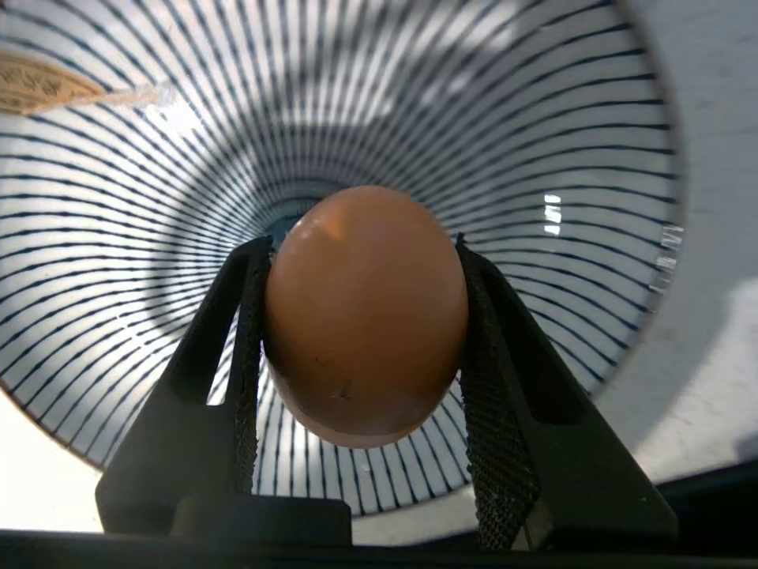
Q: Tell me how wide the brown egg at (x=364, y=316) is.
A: 4.2 centimeters
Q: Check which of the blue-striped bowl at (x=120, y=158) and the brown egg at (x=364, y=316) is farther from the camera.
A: the blue-striped bowl
